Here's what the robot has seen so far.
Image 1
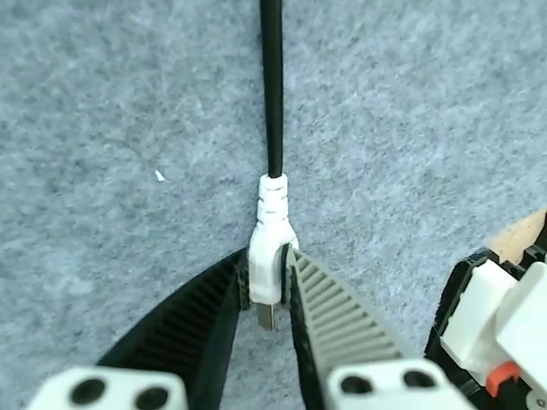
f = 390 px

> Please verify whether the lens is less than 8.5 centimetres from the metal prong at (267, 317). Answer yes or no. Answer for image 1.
no
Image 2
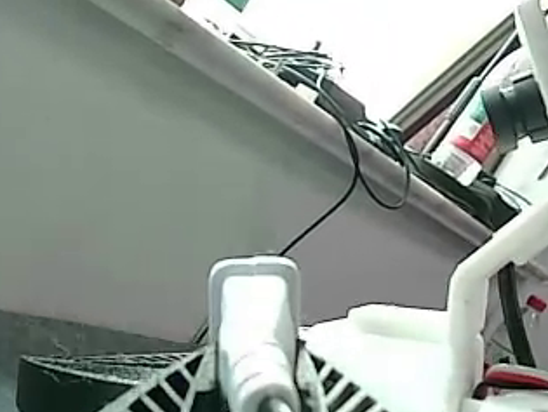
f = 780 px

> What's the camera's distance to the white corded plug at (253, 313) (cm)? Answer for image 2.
about 12.8 centimetres
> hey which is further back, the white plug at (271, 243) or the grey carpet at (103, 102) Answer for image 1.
the white plug
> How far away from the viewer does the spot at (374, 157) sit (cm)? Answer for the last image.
about 81.7 centimetres
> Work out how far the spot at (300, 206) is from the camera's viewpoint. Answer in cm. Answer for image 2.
about 82.0 centimetres
